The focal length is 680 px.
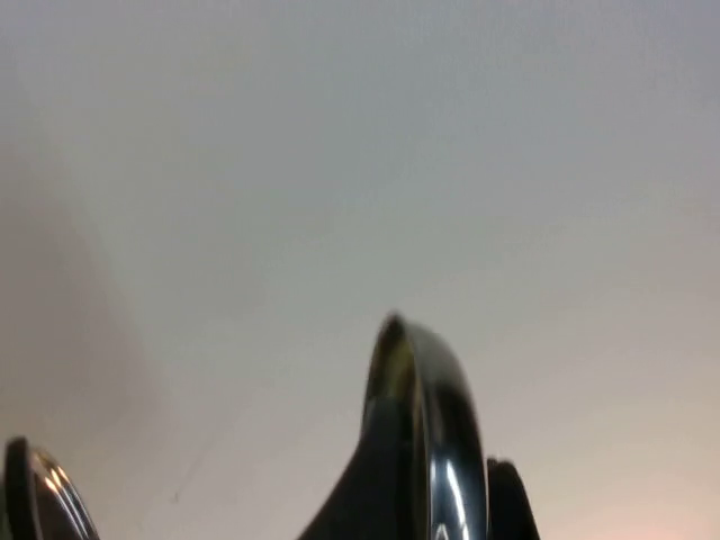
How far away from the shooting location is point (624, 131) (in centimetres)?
50.1

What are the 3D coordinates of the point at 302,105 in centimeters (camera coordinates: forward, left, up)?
(47.8, 3.8, 12.2)

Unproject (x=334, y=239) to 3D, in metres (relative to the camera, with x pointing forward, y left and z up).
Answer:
(0.519, 0.016, 0.031)

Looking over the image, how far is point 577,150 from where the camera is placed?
1.658ft

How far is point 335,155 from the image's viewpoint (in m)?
0.49

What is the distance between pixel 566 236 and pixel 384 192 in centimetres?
14.9

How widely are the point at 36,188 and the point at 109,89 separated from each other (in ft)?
0.30

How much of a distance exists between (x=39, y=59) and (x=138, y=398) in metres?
0.27

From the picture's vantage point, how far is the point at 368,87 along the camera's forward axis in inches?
18.80

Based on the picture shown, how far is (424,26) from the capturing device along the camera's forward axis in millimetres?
466

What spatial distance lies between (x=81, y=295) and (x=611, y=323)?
1.391ft

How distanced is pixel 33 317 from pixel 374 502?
50.8 cm

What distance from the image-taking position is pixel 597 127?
1.638 feet

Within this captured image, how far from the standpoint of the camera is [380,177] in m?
0.50

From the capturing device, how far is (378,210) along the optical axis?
51.3 centimetres

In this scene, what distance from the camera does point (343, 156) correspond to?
49.5cm

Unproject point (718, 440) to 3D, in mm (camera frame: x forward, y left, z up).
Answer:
(628, -332, -148)

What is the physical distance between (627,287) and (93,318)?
0.42 meters
